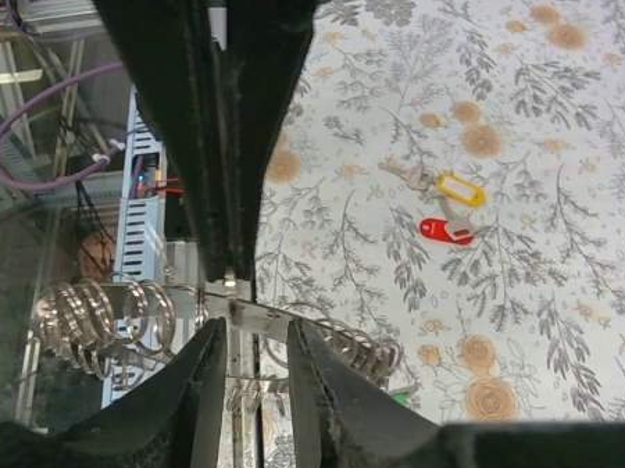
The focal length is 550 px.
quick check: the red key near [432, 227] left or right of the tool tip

right

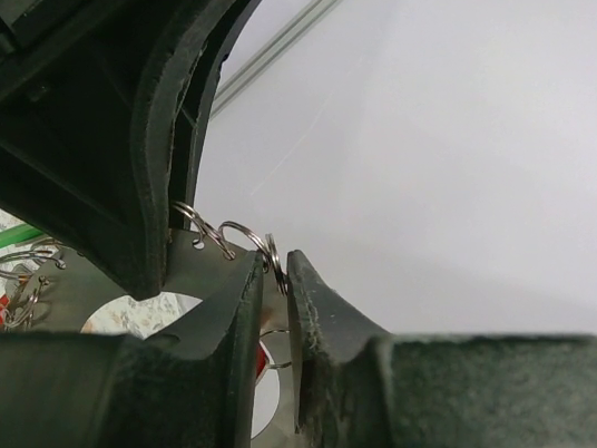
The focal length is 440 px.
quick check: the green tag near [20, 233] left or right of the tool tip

left

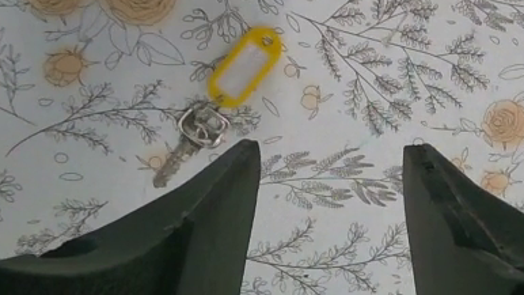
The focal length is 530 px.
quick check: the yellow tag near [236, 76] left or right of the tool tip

left

